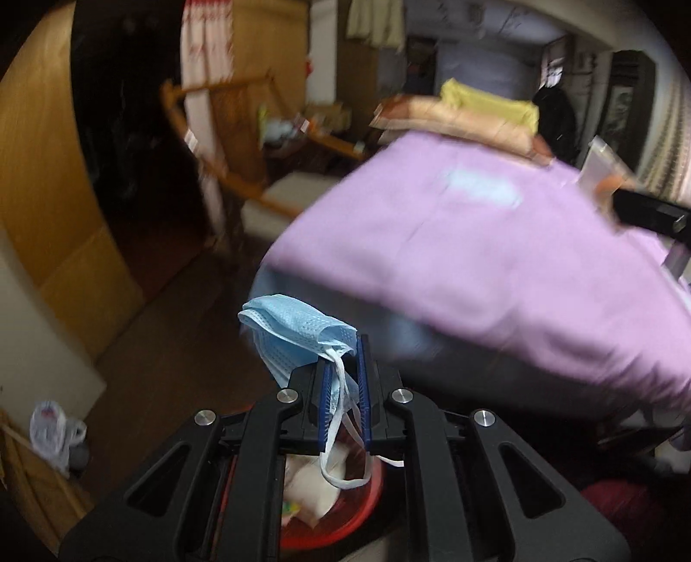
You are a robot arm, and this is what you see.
Report the depth value at the blue face mask seen at (298, 333). Report lengths in cm.
10.6
At what distance from the camera does the spot at (201, 116) appear? Report lengths in cm.
123.8
which one is more distant the spot at (531, 403) or the spot at (568, 249)
spot at (568, 249)
Is it the spot at (323, 181) or the spot at (177, 467) that's farther from the camera?
spot at (323, 181)
